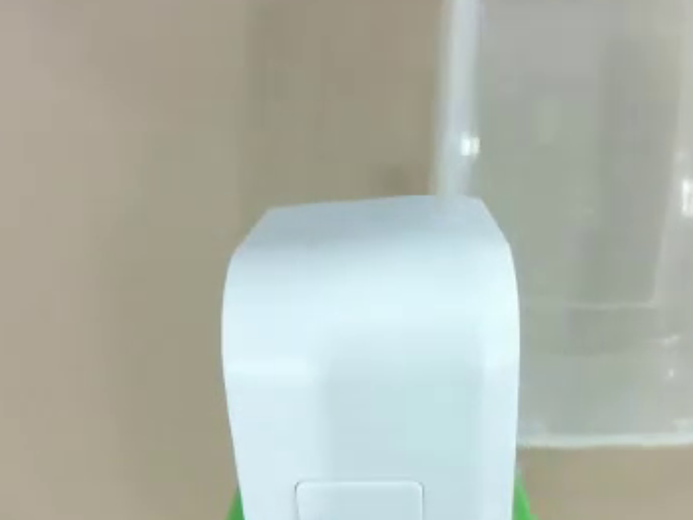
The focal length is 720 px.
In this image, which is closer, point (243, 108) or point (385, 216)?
point (385, 216)

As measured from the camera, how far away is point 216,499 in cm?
49.1

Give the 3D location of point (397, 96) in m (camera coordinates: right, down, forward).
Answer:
(0.030, -0.098, 0.426)

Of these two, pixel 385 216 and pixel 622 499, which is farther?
pixel 622 499

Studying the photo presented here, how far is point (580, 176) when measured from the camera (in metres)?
0.432

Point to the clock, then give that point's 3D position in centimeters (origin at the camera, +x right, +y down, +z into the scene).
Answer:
(371,413), at (0.4, 2.2, 10.5)

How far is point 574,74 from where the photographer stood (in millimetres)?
419

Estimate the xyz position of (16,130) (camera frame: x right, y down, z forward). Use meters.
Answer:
(-0.213, -0.086, 0.433)

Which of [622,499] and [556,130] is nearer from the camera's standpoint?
[556,130]

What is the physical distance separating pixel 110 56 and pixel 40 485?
310 mm

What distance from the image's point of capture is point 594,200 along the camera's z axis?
435 mm

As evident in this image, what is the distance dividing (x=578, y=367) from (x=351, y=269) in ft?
1.223

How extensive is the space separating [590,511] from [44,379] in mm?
403

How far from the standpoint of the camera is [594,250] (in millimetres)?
442

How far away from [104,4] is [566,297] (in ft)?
1.128

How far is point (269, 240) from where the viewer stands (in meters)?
0.116

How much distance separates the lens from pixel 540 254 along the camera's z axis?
444mm

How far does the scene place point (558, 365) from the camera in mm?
448

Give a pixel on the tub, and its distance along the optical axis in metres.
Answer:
(461,112), 0.328 metres
